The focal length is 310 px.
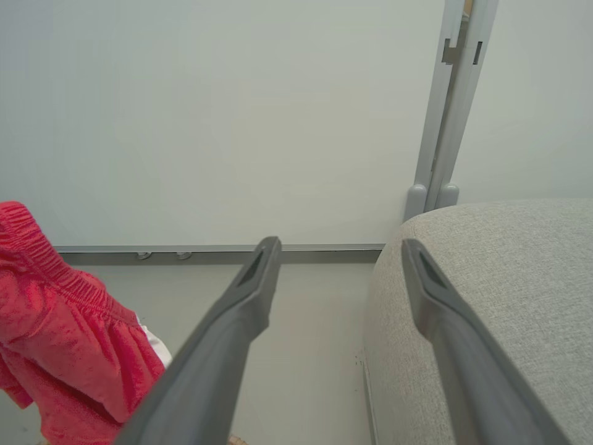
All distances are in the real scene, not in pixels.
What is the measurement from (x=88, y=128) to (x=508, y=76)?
2.551ft

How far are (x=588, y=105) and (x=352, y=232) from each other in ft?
1.661

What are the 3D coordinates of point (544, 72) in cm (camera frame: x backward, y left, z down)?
(-49.8, -43.1, -26.5)

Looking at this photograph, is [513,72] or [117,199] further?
[117,199]

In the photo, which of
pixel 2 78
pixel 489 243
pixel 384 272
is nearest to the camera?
pixel 489 243

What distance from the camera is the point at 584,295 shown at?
21.0 centimetres

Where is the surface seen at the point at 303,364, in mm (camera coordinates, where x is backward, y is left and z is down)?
(-542, -13, 260)

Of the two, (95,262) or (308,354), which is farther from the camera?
(95,262)

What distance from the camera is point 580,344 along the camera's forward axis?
181 millimetres

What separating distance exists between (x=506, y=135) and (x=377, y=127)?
24.8cm

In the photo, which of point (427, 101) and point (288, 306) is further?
point (288, 306)

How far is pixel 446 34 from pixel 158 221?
0.674 meters

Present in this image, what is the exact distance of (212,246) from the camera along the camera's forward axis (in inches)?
29.35

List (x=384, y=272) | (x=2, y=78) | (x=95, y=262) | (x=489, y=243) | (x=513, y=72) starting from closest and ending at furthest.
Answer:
1. (x=489, y=243)
2. (x=384, y=272)
3. (x=513, y=72)
4. (x=2, y=78)
5. (x=95, y=262)

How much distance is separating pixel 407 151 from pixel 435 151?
5.5 centimetres

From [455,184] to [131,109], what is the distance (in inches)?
25.12

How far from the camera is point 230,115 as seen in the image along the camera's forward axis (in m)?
0.596

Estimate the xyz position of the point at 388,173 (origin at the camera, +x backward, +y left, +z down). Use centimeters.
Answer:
(-61.4, -18.6, -10.0)

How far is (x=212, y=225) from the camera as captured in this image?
71.6cm

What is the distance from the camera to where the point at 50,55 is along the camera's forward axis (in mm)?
573

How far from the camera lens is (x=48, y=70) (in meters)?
0.586

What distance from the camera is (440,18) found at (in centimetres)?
49.2

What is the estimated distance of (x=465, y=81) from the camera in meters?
0.523
